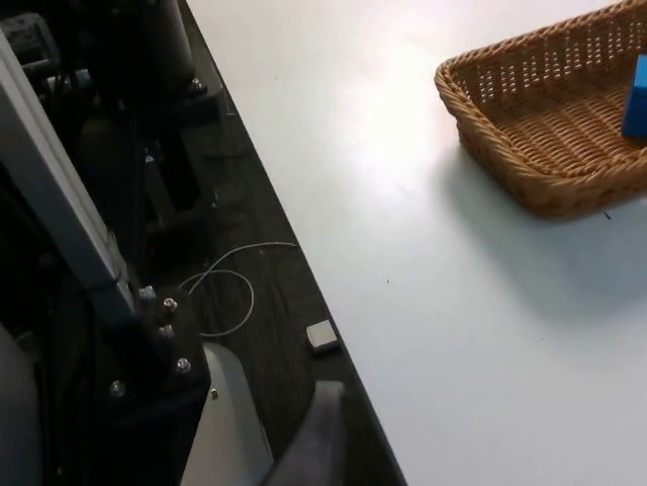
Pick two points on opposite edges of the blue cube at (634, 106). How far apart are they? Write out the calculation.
Physical size ≈ 6.0 cm
Endpoints: (634, 70), (634, 137)
Size in pixels = 137 - 70 = 67 px
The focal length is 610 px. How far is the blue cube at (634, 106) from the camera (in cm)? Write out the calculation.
Depth = focal length × physical size / size in pixels = 610 × 6.0 / 67 = 54.6 cm
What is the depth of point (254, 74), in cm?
71.9
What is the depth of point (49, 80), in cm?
58.1
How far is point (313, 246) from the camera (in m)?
0.534
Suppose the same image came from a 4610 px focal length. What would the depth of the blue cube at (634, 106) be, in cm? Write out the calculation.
Depth = focal length × physical size / size in pixels = 4610 × 6.0 / 67 = 412.8 cm
